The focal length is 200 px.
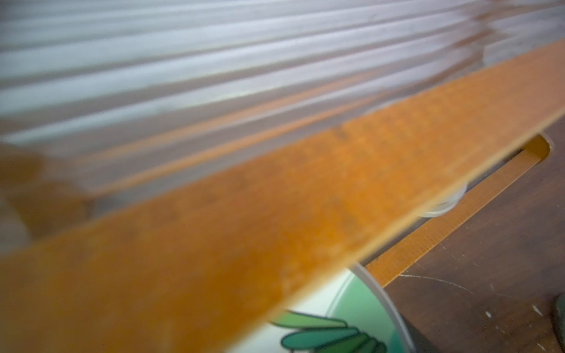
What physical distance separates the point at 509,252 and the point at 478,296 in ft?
0.24

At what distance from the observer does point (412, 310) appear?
0.577ft

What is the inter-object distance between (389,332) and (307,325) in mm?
31

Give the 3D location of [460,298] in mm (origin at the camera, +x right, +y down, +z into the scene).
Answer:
(168, 97, 187)

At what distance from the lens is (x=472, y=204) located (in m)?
0.22

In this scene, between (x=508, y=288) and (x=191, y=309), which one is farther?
(x=508, y=288)

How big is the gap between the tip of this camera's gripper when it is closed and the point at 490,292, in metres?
0.23

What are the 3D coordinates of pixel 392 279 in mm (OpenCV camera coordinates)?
(101, 78, 181)

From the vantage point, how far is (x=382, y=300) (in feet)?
0.26

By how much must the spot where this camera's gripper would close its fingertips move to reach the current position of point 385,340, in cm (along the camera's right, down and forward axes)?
(3.7, 0.2, -2.3)

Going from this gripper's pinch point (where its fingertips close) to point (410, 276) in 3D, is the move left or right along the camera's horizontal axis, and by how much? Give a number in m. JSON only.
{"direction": "right", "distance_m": 0.121}

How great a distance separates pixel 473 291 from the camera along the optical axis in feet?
0.63

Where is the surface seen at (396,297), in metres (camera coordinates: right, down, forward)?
(0.103, 0.092, 0.178)

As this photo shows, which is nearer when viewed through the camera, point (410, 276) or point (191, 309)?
point (191, 309)

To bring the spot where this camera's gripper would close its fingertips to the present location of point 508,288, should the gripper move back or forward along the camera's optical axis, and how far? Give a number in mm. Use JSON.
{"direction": "forward", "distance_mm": 103}

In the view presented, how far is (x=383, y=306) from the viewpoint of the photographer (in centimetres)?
7.7

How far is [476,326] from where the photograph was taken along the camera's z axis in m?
0.18

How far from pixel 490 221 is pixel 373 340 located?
26.0 cm

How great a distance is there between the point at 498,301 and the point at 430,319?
0.08 metres

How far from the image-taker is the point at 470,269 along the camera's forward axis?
201 mm

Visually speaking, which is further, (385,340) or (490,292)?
(490,292)

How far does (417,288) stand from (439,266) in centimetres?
3.5

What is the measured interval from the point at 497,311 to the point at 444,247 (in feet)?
0.21

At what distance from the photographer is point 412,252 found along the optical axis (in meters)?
0.19

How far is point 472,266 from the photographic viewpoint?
20.2 centimetres
